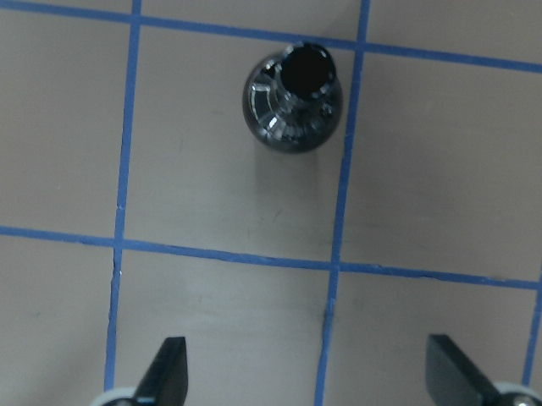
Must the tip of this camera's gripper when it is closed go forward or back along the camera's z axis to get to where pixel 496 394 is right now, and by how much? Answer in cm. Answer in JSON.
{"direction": "back", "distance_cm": 5.0}

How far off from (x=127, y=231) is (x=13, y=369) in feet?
0.687

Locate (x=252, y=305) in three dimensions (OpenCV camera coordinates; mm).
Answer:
(-25, 118, 445)

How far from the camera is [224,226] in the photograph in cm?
43.6

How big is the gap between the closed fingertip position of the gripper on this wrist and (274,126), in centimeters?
16.0

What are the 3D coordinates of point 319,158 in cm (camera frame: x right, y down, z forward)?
(4.9, -4.8, 43.1)

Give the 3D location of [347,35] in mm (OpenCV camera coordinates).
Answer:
(78, -178, 418)

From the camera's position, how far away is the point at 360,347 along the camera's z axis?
0.452m

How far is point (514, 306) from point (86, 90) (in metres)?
0.537

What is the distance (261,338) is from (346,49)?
0.335 m

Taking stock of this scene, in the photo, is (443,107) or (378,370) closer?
(443,107)

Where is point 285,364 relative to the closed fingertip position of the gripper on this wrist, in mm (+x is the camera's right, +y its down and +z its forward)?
(1, 129, 292)

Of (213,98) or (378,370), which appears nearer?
(213,98)

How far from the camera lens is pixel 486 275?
0.448m

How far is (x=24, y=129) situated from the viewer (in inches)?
16.55

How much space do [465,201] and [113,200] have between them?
390 millimetres

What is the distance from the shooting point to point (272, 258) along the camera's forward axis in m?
0.440

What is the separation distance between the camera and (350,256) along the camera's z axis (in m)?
0.442

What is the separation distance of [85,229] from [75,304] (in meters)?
0.087

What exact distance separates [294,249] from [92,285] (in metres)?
0.229

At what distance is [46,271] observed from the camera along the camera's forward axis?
43.5cm

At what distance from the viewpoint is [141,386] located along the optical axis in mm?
112

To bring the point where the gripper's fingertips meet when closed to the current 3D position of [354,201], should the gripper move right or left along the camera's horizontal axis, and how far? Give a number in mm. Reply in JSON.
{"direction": "right", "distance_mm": 77}

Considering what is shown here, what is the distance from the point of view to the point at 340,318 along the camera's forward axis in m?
0.449
